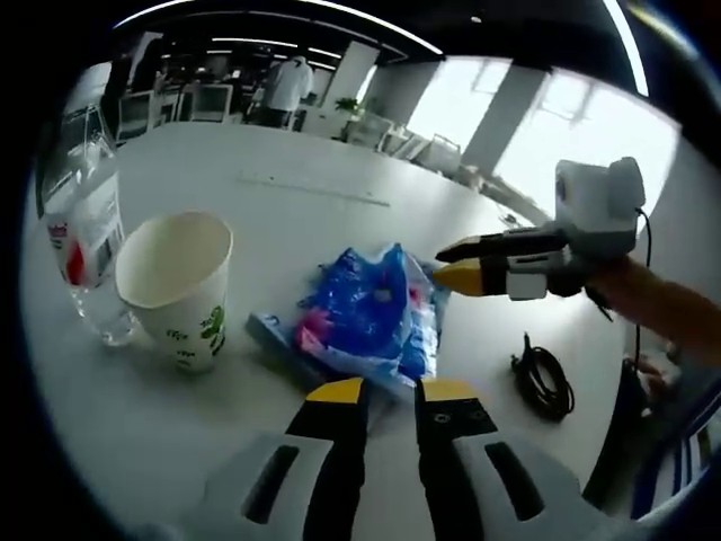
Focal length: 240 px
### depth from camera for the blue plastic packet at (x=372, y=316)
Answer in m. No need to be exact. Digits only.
0.17

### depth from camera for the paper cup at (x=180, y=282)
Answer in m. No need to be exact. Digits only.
0.11

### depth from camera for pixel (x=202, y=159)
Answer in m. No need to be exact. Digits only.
0.33

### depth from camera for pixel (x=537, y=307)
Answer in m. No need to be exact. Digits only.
0.41

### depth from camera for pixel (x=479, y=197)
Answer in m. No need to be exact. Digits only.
1.13

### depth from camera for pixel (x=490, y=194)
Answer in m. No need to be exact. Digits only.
2.05

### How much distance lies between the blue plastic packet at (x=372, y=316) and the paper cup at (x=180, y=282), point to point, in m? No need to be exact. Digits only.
0.14

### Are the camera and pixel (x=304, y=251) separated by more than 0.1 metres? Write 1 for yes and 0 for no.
1

